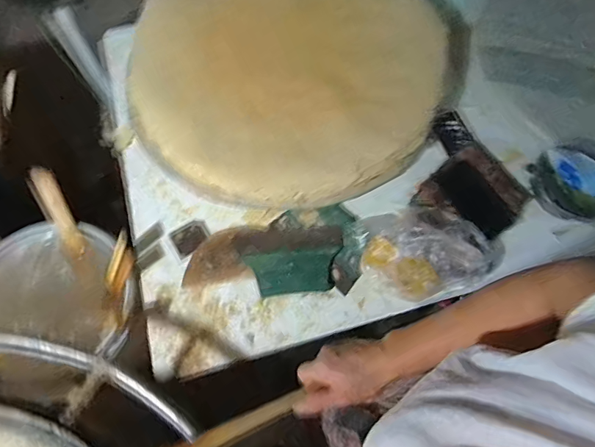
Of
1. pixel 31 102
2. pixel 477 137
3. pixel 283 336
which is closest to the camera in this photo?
pixel 283 336

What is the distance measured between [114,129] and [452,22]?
2.618 feet

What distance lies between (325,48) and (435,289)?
20.27 inches

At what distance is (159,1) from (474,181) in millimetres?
728

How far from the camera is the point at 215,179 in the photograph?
2.554 ft

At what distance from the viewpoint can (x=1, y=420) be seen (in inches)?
20.51

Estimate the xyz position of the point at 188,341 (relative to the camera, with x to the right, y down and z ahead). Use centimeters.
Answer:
(-18.9, 20.5, 73.9)

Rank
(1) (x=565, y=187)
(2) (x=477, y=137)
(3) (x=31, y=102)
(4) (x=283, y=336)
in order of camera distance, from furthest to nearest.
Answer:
(3) (x=31, y=102)
(2) (x=477, y=137)
(1) (x=565, y=187)
(4) (x=283, y=336)

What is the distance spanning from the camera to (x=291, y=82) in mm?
821

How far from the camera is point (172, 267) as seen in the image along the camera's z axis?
78.9 centimetres

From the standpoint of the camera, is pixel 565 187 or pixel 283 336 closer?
pixel 283 336

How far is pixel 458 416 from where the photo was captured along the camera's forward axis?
27.2 centimetres

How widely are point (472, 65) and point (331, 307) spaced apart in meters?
0.645

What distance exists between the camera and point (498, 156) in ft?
2.932

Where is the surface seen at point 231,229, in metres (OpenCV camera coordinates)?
(-0.125, 0.012, 0.802)

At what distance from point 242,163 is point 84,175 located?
964mm

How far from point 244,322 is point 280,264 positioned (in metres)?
0.120

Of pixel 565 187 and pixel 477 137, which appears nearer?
pixel 565 187

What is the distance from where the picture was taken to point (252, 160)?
30.57 inches

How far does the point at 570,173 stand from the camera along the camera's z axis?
0.786m

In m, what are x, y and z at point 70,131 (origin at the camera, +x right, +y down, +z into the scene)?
(-0.753, -0.303, 1.428)

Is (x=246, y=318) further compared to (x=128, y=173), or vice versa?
(x=128, y=173)

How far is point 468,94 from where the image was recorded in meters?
0.945
